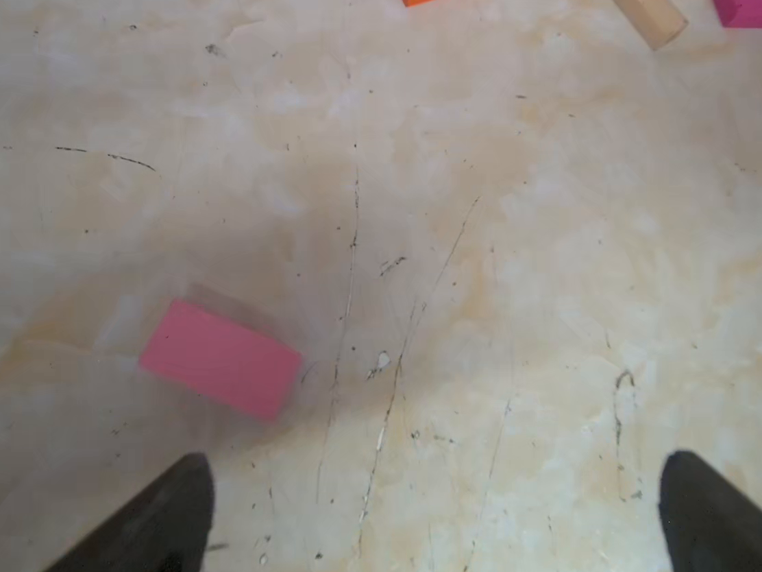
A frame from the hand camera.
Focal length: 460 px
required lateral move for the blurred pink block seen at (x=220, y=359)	left
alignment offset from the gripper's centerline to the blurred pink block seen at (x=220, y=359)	left by 9.3 cm / down by 5.4 cm
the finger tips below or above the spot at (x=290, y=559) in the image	above
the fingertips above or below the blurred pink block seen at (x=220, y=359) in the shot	below
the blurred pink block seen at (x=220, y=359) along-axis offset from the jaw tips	9.2 cm
